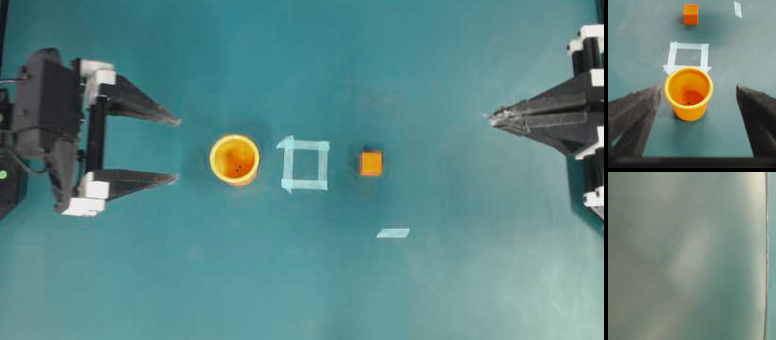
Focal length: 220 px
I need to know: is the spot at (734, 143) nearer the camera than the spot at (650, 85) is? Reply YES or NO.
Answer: YES
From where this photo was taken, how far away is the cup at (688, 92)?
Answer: 32.4 cm
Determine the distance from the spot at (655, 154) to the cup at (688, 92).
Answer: 9.7 cm
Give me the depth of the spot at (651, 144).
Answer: 28.9 cm
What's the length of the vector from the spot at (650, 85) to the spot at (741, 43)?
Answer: 16.9 cm
